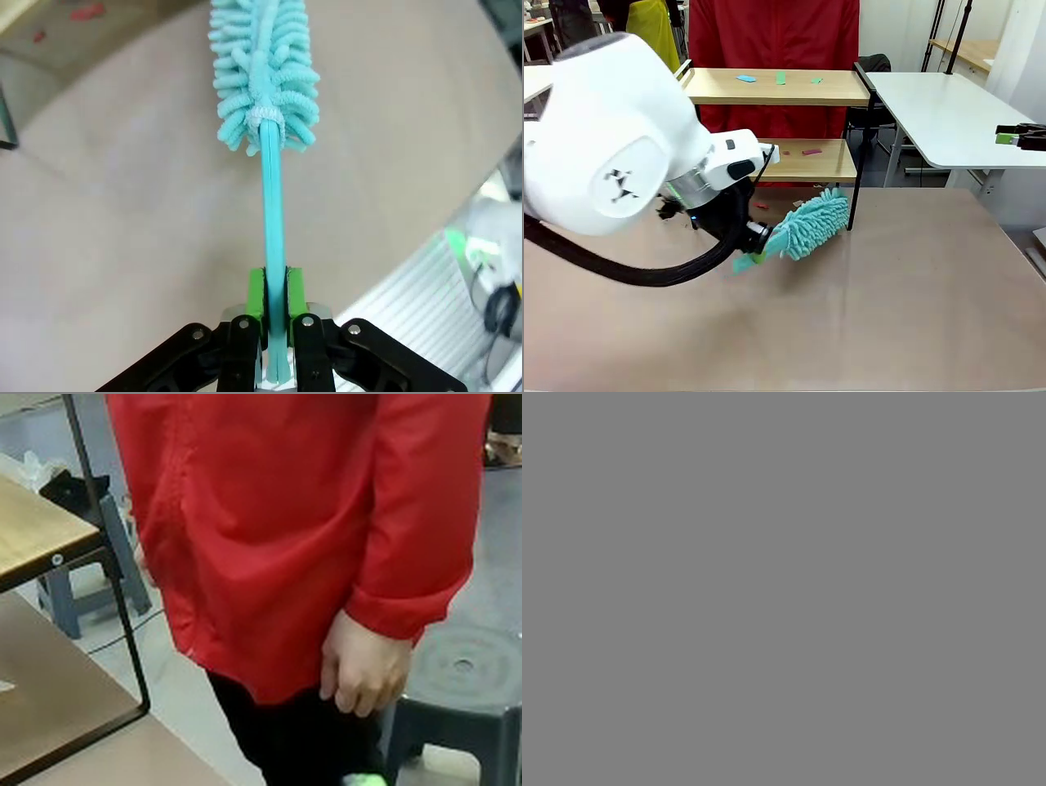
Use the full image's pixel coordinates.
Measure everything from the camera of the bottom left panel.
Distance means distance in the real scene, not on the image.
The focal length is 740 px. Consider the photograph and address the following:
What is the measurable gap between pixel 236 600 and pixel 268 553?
0.050 m

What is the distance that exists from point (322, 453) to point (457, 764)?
1124 mm

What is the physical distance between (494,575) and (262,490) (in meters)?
1.786

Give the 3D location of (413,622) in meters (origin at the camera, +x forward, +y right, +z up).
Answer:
(0.547, 0.116, -0.024)

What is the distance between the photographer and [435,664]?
1241 mm

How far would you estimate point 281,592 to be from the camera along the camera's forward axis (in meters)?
0.590

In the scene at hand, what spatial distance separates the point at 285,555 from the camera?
0.577 meters

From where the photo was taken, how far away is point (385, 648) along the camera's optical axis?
0.567m

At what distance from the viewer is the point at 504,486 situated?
271.3 cm

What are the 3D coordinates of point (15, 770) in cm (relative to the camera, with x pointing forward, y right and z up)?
(51.5, -18.2, -13.8)

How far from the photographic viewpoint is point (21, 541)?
18.91 inches

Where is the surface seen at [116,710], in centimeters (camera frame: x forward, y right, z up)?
(57.1, -11.4, -9.7)

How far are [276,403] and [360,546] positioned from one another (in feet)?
0.433

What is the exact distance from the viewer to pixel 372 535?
541mm

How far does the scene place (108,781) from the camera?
50.2 cm

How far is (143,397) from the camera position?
618 millimetres
